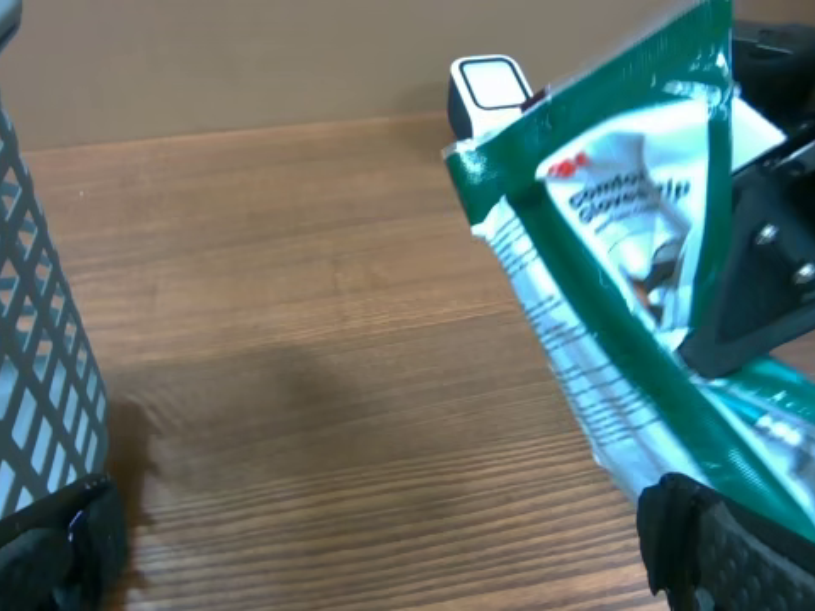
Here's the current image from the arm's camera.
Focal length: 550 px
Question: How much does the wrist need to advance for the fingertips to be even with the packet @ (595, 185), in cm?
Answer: 12.6

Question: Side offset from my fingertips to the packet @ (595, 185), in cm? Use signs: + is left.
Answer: -7.4

